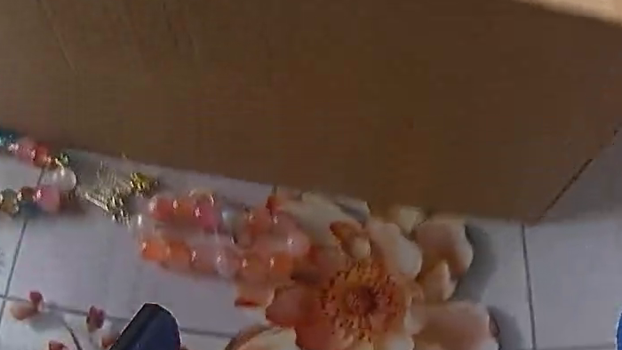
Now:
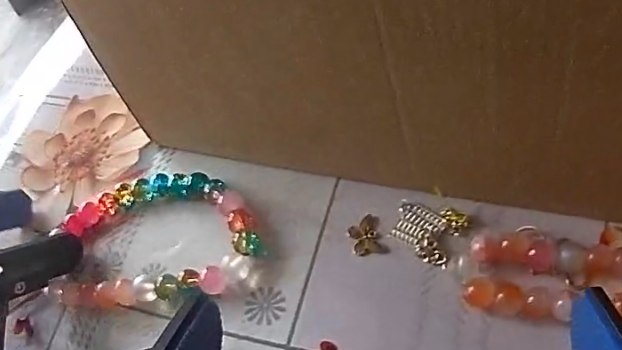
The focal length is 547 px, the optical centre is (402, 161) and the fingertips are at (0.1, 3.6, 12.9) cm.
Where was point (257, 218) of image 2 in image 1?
out of view
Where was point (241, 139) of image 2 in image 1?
out of view
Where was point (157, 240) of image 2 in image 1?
out of view
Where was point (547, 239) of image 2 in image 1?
[216, 202]
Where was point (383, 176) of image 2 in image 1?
[90, 143]
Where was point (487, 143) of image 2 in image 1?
[177, 120]
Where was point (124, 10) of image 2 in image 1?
out of view
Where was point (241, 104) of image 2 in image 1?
out of view
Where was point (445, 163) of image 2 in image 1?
[140, 135]
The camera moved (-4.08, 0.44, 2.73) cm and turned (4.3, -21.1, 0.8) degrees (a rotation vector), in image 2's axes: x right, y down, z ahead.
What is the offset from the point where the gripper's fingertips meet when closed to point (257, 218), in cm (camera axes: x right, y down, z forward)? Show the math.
In image 1: out of view, so can't triangulate
Estimated depth ≈ 19.1 cm
Right of the camera = (x - centre x) · depth / focal length = (257 - 402) · 19.1 / 547 = -5.1 cm
Down from the camera = (y - centre y) · depth / focal length = (218 - 161) · 19.1 / 547 = 2.0 cm
Offset = (right, down, depth) - fingertips = (-5.1, 2.0, 19.1) - (0.1, 3.6, 12.9) = (-5.2, -1.6, 6.2) cm
Would closing now pinch that exact spot? no
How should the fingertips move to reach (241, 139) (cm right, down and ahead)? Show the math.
In image 1: out of view, so can't triangulate
Estimated depth ≈ 18.9 cm
Right of the camera = (x - centre x) · depth / focal length = (241 - 402) · 18.9 / 547 = -5.6 cm
Down from the camera = (y - centre y) · depth / focal length = (139 - 161) · 18.9 / 547 = -0.8 cm
Offset = (right, down, depth) - fingertips = (-5.6, -0.8, 18.9) - (0.1, 3.6, 12.9) = (-5.7, -4.4, 6.0) cm
Would closing now pinch that exact spot? no
